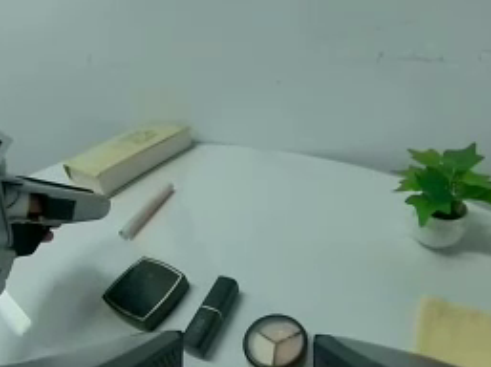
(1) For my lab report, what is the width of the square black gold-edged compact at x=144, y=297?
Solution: 6.5 cm
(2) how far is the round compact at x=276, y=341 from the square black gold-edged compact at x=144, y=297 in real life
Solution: 12.9 cm
